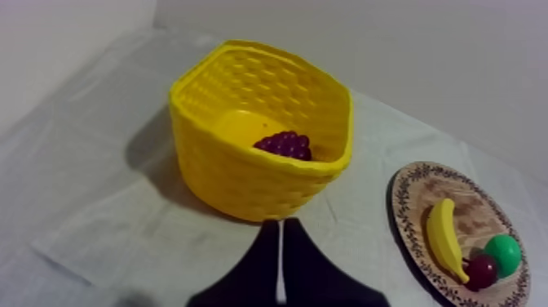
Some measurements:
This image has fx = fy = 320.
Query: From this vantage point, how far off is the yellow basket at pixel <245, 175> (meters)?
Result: 0.282 meters
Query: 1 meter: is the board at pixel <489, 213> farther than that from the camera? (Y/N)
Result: N
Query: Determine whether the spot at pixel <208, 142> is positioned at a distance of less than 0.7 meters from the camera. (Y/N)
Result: Y
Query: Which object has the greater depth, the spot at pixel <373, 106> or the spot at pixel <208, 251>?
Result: the spot at pixel <373, 106>
